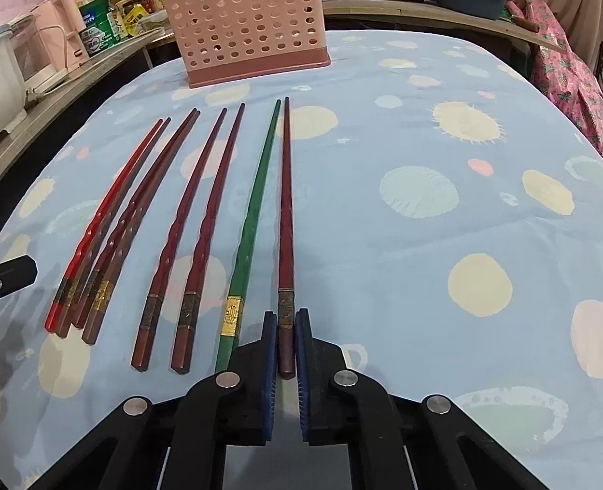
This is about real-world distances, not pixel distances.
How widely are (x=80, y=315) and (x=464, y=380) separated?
204 millimetres

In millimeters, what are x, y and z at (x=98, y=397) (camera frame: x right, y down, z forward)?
(-103, 78, 113)

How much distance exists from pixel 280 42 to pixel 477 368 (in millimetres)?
362

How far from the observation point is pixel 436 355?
11.1 cm

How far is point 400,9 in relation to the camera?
0.486 meters

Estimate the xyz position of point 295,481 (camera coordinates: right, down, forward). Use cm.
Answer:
(-0.1, 9.0, 8.8)

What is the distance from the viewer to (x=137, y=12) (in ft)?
2.263

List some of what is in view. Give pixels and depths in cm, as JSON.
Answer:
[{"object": "green chopstick", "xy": [254, 208], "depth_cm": 17.4}]

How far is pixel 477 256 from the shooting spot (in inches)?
5.38

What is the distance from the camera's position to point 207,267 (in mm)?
155

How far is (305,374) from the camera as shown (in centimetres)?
7.7

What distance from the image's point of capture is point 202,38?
285 mm

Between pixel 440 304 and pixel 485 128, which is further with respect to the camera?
pixel 485 128

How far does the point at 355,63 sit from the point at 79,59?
0.727m

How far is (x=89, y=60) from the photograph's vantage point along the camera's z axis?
52.1 cm

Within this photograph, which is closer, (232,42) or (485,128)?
(485,128)

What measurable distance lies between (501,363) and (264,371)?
4.04 inches

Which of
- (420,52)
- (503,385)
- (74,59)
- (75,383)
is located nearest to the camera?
(503,385)
